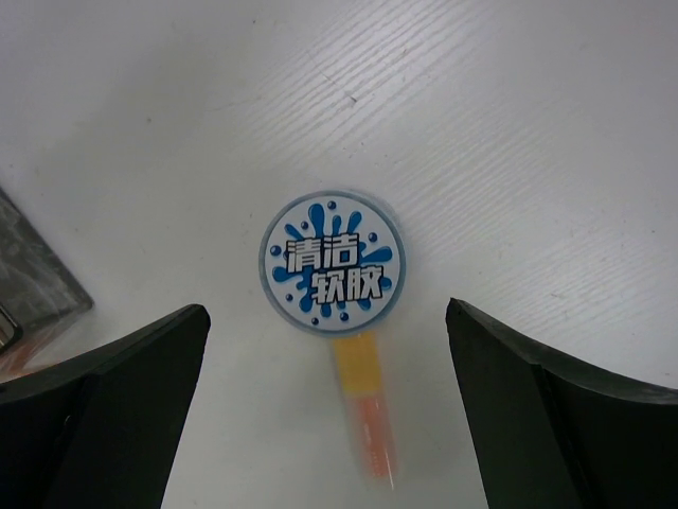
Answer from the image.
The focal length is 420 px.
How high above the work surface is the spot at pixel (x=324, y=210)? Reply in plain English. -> The spot at pixel (x=324, y=210) is 6.9 cm above the work surface.
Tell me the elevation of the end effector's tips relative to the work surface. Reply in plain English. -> The fingertips are 9.9 cm off the work surface.
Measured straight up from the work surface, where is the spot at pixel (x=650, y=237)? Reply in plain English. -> Measured up from the work surface, the spot at pixel (x=650, y=237) is at 0.0 cm.
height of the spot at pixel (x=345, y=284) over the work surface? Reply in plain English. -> Measured up from the work surface, the spot at pixel (x=345, y=284) is at 6.9 cm.
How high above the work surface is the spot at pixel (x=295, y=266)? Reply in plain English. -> Measured up from the work surface, the spot at pixel (x=295, y=266) is at 6.9 cm.
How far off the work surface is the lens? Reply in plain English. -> The lens's height over the work surface is 24.1 cm.
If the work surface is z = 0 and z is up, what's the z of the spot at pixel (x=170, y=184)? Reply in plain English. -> Relative to the work surface, the height of the spot at pixel (x=170, y=184) is 0.0 cm.
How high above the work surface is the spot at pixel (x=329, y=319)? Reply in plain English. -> The spot at pixel (x=329, y=319) is 6.9 cm above the work surface.
